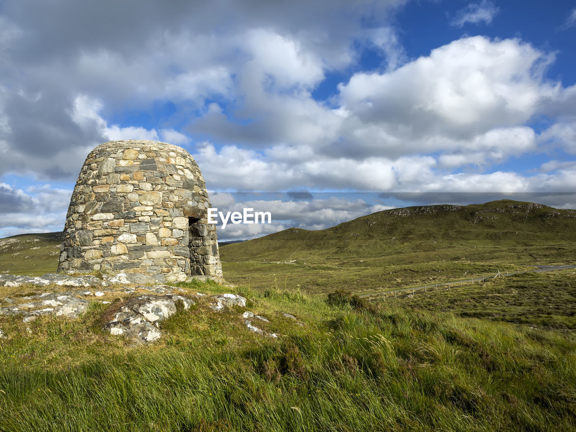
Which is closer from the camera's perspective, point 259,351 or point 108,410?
point 108,410

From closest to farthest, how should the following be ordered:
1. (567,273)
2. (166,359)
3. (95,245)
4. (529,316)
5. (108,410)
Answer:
(108,410) < (166,359) < (95,245) < (529,316) < (567,273)

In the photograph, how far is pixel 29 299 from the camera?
22.4 feet

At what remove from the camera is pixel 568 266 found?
2306 inches

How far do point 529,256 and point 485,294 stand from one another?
6155 centimetres

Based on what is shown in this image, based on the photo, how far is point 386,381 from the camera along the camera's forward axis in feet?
10.6

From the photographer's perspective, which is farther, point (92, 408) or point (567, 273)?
point (567, 273)

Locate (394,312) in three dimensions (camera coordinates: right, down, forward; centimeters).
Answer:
(308, 281, 892)

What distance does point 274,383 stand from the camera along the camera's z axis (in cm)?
320

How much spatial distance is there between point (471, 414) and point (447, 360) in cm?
123

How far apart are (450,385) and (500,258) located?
8979 centimetres

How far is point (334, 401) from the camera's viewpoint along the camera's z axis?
2876 millimetres

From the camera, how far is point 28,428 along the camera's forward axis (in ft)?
8.73

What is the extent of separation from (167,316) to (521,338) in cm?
729

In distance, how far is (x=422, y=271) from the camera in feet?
199

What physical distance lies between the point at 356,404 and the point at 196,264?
12033 millimetres

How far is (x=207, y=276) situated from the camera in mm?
12870

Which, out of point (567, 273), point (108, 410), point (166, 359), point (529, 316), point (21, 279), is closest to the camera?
point (108, 410)

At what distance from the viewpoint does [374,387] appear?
3.13 m

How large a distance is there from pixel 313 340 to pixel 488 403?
6.76ft

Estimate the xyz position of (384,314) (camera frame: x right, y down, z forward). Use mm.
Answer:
(2556, 2621, 8152)

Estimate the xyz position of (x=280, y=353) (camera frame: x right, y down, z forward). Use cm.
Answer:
(-9, 171, 384)

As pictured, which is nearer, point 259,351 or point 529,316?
point 259,351
